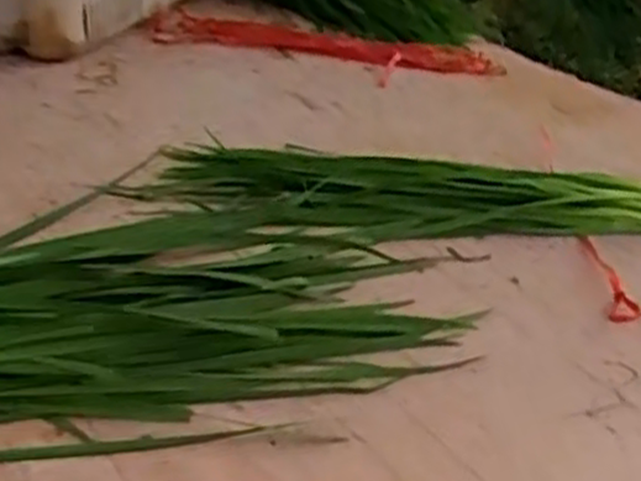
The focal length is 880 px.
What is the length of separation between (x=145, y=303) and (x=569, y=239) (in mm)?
323

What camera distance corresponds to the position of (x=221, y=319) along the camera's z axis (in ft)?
1.658

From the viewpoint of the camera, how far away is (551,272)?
0.609 meters

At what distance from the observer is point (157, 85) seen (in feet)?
2.829

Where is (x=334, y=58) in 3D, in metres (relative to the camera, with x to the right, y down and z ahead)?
(0.016, -0.209, 1.019)

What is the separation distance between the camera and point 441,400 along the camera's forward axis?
1.593 feet

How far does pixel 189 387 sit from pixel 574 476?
0.203 metres

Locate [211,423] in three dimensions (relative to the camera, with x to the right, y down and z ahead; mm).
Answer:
(-55, 92, 450)

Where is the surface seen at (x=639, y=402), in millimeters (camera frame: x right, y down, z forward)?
(180, 91, 489)

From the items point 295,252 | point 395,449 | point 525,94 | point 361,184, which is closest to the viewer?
point 395,449

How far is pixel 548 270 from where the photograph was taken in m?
0.612

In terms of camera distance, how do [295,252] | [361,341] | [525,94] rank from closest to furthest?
[361,341] < [295,252] < [525,94]

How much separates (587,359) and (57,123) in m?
0.506

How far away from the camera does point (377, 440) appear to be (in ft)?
1.492

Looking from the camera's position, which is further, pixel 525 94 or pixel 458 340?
pixel 525 94

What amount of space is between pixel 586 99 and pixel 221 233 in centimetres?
52.4

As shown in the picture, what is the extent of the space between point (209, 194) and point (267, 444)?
26.6 centimetres

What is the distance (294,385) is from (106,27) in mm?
645

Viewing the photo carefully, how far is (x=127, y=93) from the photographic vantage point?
0.864m

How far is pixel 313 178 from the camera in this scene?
68.8 cm

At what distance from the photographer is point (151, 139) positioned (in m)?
0.742

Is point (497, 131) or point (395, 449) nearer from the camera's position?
point (395, 449)

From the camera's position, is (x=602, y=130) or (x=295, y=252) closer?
(x=295, y=252)
